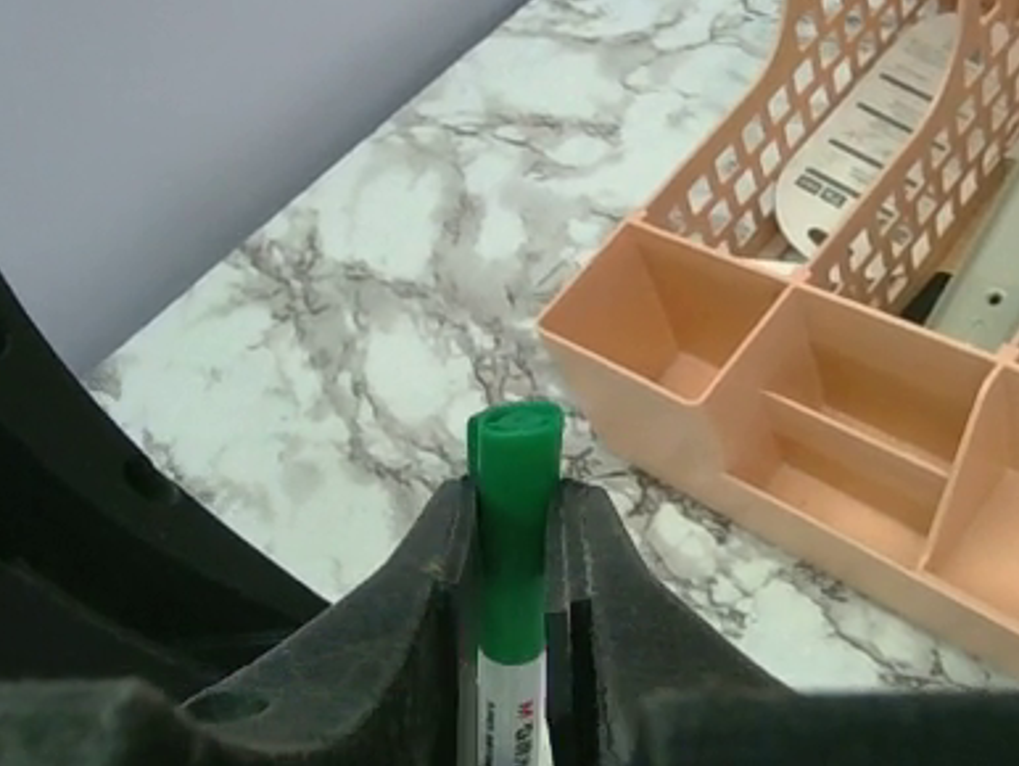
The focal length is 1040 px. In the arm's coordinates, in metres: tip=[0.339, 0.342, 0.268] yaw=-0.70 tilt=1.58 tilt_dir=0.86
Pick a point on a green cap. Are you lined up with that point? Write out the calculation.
Green cap: at (510, 463)
Spot straight below the gripper: (522, 502)
Error right in the picture ~ 0.004 m
Error up in the picture ~ -0.003 m
Picture right, in the arm's axes = (cos(yaw), sin(yaw)) = (cos(-0.70), sin(-0.70)) = (0.765, -0.644)
Picture up, in the arm's axes = (-sin(yaw), cos(yaw)) = (0.644, 0.765)
Move = error right * picture right + error up * picture up = 0.004 * (0.765, -0.644) + (-0.003) * (0.644, 0.765) = (0.001, -0.005) m
Target = tip + move = (0.339, 0.342) + (0.001, -0.005) = (0.340, 0.337) m
Distance to move = sqrt(0.001**2 + (-0.005)**2) = 0.005 m
Lined up (within 0.02 m)? 0.005 < 0.02, so yes
